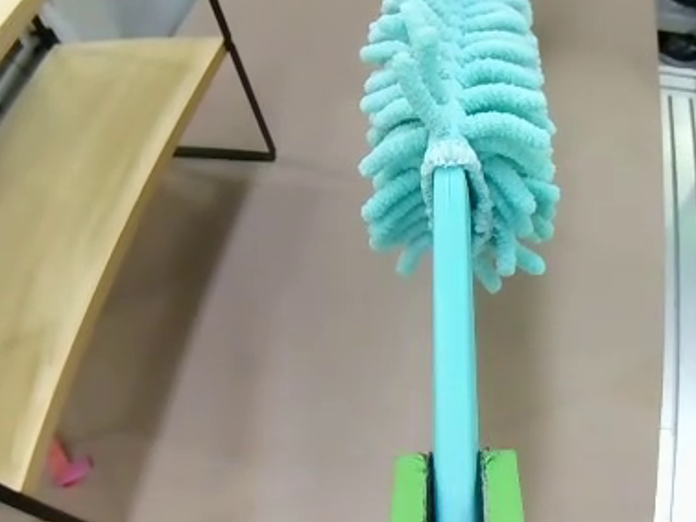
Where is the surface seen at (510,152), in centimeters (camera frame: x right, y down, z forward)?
(4.9, -3.4, 19.9)

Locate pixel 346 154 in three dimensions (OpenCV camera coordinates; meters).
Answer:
(-0.003, -0.108, 0.673)

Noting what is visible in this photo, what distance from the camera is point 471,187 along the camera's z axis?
0.20 m

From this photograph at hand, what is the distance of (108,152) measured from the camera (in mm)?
503

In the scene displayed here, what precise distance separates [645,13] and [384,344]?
0.53 m

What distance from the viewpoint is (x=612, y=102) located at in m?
0.65

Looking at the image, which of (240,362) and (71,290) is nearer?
(71,290)

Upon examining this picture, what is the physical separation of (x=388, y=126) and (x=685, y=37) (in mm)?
2068

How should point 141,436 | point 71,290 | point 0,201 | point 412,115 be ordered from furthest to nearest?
point 141,436
point 0,201
point 71,290
point 412,115

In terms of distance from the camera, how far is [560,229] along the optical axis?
1.907 ft

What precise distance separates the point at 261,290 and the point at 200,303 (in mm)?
60

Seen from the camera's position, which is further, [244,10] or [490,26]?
[244,10]

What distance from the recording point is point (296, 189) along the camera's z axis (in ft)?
2.16

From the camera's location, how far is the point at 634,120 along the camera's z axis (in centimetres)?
63.5

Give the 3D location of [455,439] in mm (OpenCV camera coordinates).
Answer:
(24, 40, 145)

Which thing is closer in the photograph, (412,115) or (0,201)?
(412,115)

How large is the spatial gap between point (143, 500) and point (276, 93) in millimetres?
456

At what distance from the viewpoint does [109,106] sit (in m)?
0.54

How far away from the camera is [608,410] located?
1.595 feet

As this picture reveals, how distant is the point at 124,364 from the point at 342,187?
0.27 m

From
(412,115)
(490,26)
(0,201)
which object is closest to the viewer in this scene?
(412,115)

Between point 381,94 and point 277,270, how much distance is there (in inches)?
16.22

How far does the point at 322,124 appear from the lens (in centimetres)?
70.1
